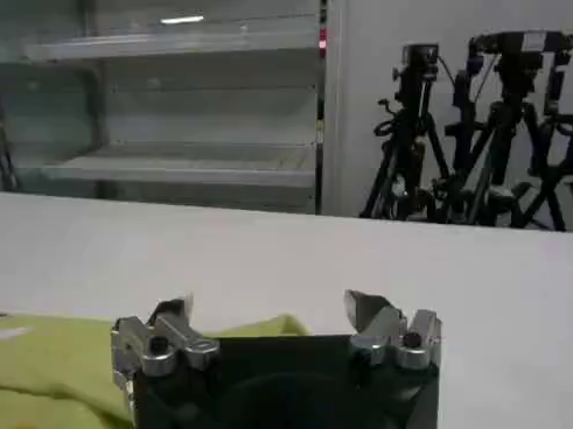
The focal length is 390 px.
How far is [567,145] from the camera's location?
1339 millimetres

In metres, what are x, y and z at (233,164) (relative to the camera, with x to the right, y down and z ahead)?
(-0.164, -0.152, 1.193)

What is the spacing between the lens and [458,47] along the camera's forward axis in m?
1.38

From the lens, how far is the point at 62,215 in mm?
638

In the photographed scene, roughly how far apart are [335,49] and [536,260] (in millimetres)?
1075

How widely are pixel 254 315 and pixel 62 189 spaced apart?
4.196 ft

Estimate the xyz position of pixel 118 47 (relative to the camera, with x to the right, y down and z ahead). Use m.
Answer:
(-0.473, -0.470, 1.063)

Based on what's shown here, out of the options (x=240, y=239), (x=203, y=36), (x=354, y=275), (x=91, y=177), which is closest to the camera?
(x=354, y=275)

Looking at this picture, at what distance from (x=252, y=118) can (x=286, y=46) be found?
46.0 centimetres

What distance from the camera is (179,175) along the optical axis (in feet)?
3.78

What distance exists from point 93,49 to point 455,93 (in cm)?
101.7

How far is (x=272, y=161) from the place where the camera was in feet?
4.08

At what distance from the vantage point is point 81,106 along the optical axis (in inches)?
56.51

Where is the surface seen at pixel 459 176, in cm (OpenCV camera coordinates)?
(49.1, -10.8, 113.4)

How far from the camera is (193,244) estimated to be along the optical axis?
52.7cm

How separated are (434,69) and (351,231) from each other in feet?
2.06

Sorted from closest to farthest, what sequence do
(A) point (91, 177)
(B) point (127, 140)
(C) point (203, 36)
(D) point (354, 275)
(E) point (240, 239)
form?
(D) point (354, 275) → (E) point (240, 239) → (C) point (203, 36) → (A) point (91, 177) → (B) point (127, 140)

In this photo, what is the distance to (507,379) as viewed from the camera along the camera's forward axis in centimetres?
30.3

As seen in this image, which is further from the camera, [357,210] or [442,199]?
[357,210]

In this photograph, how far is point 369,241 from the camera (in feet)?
1.73

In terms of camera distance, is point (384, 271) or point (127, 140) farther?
point (127, 140)

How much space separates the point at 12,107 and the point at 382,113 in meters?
1.23

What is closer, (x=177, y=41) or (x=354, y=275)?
(x=354, y=275)
